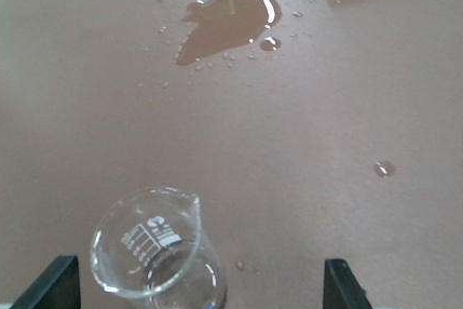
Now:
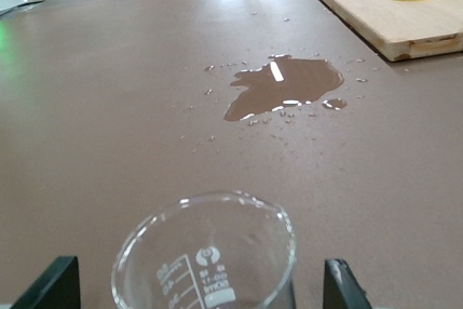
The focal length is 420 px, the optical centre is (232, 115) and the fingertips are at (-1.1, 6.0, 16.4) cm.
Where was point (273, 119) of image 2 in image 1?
[217, 63]
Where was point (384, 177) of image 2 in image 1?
[300, 124]
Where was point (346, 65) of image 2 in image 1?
out of view
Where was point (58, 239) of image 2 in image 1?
[41, 209]
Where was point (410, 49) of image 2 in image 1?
out of view
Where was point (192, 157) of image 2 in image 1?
[149, 107]
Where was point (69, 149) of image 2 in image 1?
[43, 101]
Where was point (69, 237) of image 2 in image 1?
[51, 206]
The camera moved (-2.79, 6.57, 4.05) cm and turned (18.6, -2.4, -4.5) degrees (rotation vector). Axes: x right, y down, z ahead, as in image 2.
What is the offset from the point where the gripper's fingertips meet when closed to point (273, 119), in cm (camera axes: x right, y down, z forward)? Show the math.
In image 1: (217, 63)
Lens distortion: small
Without the rotation = (217, 63) rotated by (-18.6, 2.4, 4.5) degrees = (233, 200)
Parallax in y = 200 - 119 = 81 px
Pixels from centre = 200 - 115 = 85 px
Depth = (focal length * move down - pixels from centre * move ahead) / parallax = (420 * 6.57 - 85 * 4.05) / 81 = (2759.4 - 344.25) / 81 = 2415.15 / 81 = 29.8 cm
Right of the camera = (x - centre x) * depth / focal length = (273 - 232) * 29.8 / 420 = 2.9 cm
Down from the camera = (y - centre y) * depth / focal length = (119 - 115) * 29.8 / 420 = 0.3 cm
From the fingertips = (right, down, depth) - fingertips = (2.9, 0.3, 29.8) - (-1.1, 6.0, 16.4) = (4.0, -5.7, 13.4) cm
Would closing now pinch that exact spot? no
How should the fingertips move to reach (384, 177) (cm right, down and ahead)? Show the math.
In image 1: (300, 124)
Lens distortion: small
Without the rotation = (300, 124) rotated by (-18.6, 2.4, 4.5) degrees = (317, 274)
Parallax in y = 274 - 177 = 97 px
Pixels from centre = 274 - 115 = 159 px
Depth = (focal length * move down - pixels from centre * move ahead) / parallax = (420 * 6.57 - 159 * 4.05) / 97 = (2759.4 - 643.95) / 97 = 2115.45 / 97 = 21.8 cm
Right of the camera = (x - centre x) * depth / focal length = (384 - 232) * 21.8 / 420 = 7.9 cm
Down from the camera = (y - centre y) * depth / focal length = (177 - 115) * 21.8 / 420 = 3.2 cm
From the fingertips = (right, down, depth) - fingertips = (7.9, 3.2, 21.8) - (-1.1, 6.0, 16.4) = (9.0, -2.8, 5.4) cm
Would closing now pinch that exact spot? no
